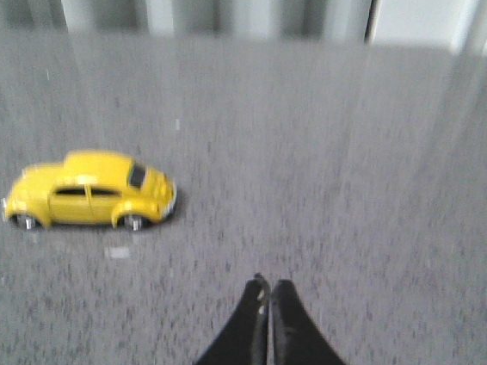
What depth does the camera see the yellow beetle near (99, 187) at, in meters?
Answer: 0.270 meters.
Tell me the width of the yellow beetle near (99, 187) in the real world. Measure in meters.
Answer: I'd say 0.050 meters.
